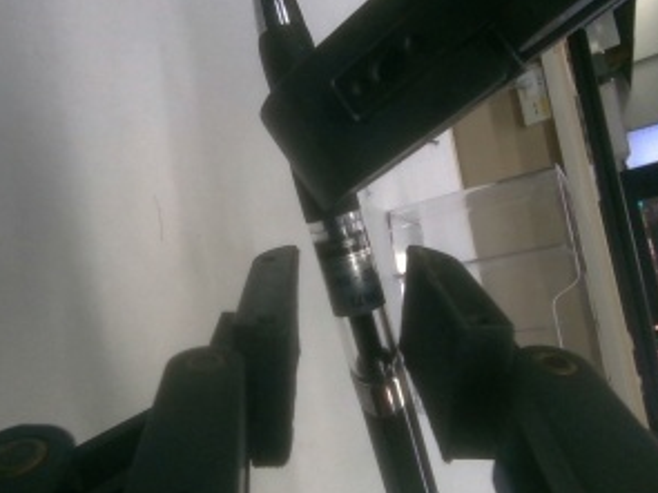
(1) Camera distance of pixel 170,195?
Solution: Around 16.2 cm.
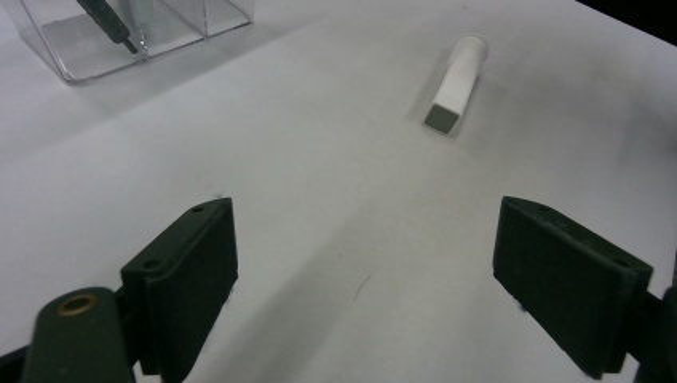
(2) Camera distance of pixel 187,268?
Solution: Around 7.0 cm.
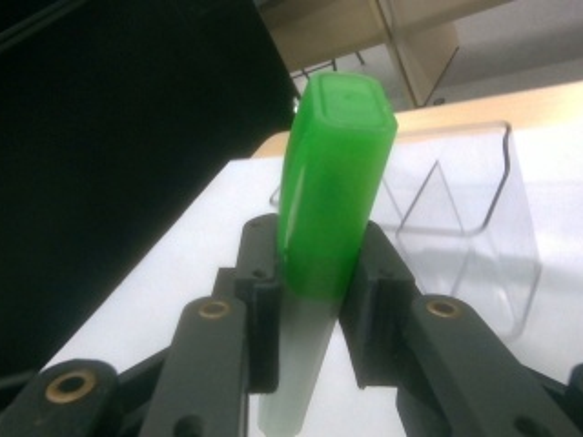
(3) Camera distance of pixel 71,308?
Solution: Around 111.8 cm.
